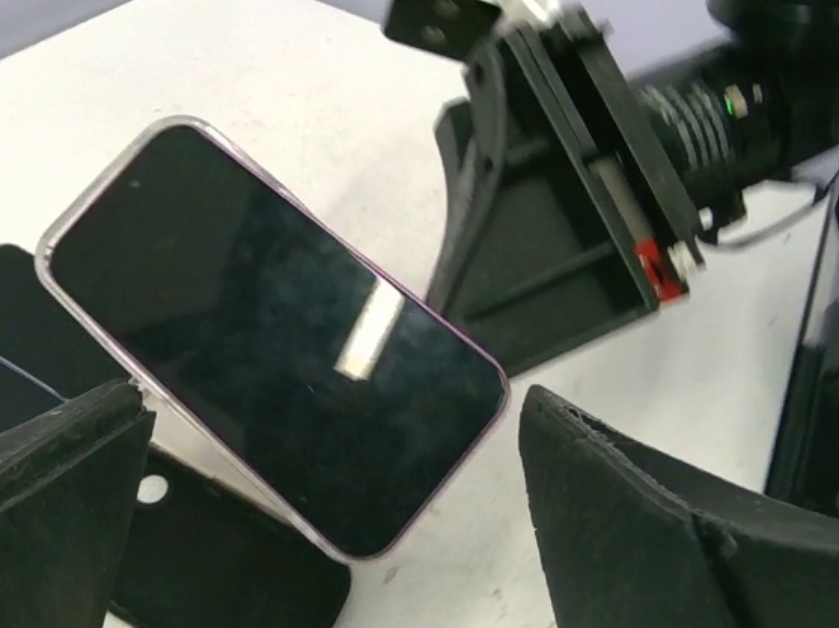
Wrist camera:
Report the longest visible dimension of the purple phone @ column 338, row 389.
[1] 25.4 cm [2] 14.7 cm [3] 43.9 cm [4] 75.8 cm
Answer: 2
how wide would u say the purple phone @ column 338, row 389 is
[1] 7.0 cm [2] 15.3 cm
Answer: 1
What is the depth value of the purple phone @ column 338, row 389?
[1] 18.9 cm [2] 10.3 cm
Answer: 1
